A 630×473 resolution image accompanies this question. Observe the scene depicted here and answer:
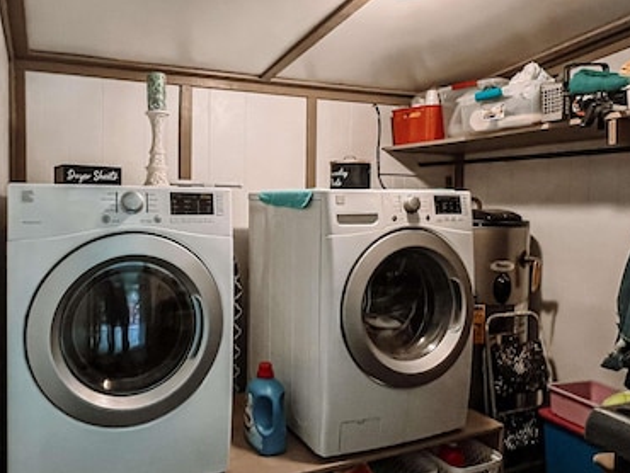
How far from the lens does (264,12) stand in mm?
1839

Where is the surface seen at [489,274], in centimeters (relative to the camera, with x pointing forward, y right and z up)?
(232, 77, -18)

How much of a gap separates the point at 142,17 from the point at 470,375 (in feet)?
6.49

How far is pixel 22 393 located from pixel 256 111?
180 centimetres

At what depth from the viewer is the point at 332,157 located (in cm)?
282

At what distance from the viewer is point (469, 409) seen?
2.27 m

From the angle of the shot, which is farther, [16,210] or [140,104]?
[140,104]

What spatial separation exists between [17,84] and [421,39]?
181cm

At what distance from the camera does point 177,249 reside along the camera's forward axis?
1.44 meters

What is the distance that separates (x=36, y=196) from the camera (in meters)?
1.27

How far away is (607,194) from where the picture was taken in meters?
2.37

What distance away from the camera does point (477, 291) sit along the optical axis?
231 cm

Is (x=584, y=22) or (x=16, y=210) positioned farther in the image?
(x=584, y=22)

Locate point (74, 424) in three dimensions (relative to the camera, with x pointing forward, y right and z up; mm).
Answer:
(1311, -692, -538)

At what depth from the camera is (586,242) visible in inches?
96.6

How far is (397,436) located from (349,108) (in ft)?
5.92

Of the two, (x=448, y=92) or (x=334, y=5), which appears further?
(x=448, y=92)

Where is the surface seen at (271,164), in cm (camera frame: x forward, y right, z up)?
(264, -25, 39)

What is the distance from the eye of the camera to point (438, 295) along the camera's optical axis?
6.54 feet

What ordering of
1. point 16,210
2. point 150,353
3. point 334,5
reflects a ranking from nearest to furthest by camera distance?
point 16,210 → point 150,353 → point 334,5

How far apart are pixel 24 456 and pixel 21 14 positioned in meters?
1.52

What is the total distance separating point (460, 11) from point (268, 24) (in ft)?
2.46

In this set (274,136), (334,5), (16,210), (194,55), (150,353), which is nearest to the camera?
(16,210)
